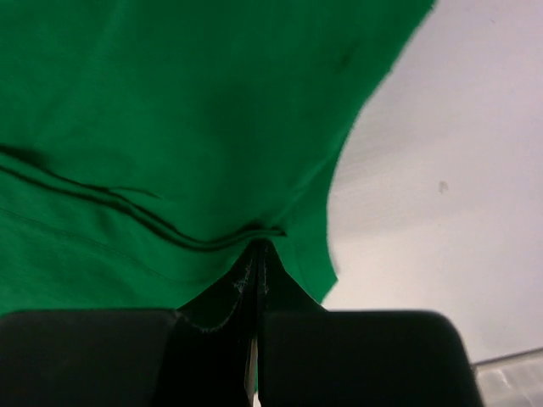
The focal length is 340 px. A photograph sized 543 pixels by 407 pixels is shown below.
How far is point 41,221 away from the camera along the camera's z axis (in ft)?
0.418

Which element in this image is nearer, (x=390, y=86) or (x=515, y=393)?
(x=390, y=86)

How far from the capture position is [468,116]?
0.139 m

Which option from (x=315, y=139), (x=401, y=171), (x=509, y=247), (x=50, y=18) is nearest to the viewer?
(x=50, y=18)

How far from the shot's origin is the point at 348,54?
109 millimetres

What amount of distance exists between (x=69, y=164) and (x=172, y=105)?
0.045 meters

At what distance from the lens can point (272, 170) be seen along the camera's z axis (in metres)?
0.129

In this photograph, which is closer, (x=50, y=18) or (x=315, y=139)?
(x=50, y=18)

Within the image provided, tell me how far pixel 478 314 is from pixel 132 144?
0.274m

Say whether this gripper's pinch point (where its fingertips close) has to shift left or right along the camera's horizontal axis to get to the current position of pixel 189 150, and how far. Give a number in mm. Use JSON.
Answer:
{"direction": "left", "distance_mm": 24}

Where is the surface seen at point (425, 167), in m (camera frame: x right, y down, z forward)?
(0.071, -0.018, 0.155)

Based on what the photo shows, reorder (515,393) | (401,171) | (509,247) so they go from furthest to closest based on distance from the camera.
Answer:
1. (515,393)
2. (509,247)
3. (401,171)

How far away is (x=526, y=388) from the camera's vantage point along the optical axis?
0.381 meters

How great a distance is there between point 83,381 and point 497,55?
0.509ft

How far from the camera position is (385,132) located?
5.49 inches

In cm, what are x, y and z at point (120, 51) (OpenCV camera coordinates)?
(-4.4, -4.5, 9.7)

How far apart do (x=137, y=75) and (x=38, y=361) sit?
3.58 inches

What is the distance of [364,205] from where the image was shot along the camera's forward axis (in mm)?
166

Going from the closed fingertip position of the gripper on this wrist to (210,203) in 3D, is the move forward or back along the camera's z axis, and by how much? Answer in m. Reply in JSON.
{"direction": "back", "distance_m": 0.019}

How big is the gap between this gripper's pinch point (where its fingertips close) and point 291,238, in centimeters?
2.1

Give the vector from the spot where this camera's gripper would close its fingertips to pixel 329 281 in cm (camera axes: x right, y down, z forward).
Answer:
(3.8, 2.5, 4.8)

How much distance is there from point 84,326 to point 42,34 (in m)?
0.097

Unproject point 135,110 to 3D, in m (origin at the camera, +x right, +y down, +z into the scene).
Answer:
(-0.045, -0.031, 0.108)

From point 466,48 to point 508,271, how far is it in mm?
171

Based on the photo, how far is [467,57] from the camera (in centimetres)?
12.2

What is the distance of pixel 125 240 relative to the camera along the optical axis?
136 millimetres

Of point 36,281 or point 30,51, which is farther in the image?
point 36,281
